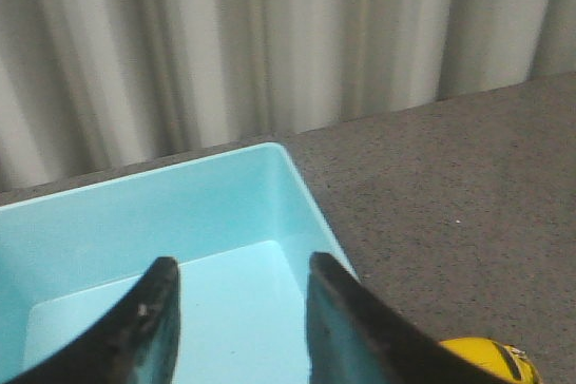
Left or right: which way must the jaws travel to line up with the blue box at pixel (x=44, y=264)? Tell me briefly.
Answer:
Left!
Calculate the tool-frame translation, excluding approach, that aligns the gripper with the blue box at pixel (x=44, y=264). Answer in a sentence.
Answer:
It's 153 mm left and 149 mm down.
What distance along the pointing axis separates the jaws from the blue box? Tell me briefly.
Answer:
About 274 mm along the axis.
